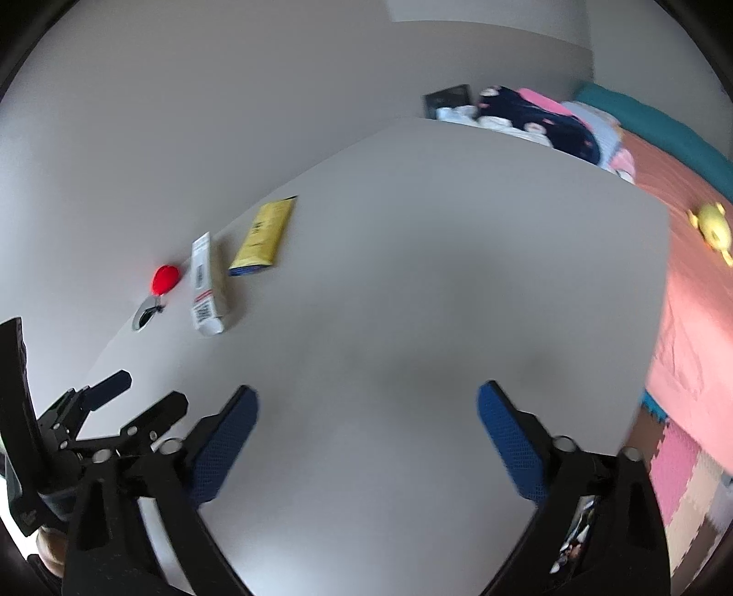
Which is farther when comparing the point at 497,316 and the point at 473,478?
the point at 497,316

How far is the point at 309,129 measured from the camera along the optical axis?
376mm

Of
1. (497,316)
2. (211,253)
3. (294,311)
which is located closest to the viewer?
(497,316)

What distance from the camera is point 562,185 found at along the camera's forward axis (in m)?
0.251

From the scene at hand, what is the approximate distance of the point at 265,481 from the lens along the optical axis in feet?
0.520

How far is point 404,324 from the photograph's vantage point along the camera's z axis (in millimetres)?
205

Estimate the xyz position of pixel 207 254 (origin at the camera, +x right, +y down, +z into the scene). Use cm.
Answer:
(-18.5, -6.5, 29.1)

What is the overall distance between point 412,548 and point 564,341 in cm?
16.3

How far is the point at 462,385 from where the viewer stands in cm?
16.7

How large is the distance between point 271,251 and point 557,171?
366 mm

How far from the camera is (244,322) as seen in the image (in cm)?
24.9

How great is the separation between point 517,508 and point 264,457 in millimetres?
166

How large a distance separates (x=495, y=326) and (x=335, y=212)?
0.222 m

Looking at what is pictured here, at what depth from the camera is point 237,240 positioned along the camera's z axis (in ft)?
1.116

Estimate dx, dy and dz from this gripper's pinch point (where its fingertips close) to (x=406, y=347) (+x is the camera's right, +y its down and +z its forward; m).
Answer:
(0.028, -0.011, 0.065)

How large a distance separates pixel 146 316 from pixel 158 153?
0.731 feet

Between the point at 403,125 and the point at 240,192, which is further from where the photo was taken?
the point at 403,125

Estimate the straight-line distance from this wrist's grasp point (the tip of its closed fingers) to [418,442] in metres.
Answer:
0.058

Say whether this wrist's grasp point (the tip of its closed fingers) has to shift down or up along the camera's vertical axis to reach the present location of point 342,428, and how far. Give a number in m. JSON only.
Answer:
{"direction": "down", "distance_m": 0.039}

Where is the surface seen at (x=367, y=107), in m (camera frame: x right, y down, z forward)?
(0.005, -0.360, 0.409)

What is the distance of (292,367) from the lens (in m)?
0.207

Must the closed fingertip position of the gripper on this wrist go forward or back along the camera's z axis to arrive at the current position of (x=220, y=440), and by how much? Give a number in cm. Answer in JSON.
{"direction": "back", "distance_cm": 5.4}

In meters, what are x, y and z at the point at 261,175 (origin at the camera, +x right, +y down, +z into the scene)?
(-0.156, -0.203, 0.374)

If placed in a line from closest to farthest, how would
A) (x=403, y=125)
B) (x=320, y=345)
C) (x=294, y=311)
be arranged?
(x=320, y=345), (x=294, y=311), (x=403, y=125)

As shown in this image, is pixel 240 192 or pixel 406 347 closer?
pixel 406 347

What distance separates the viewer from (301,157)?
39.7 cm

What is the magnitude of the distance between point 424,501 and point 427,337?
0.358 ft
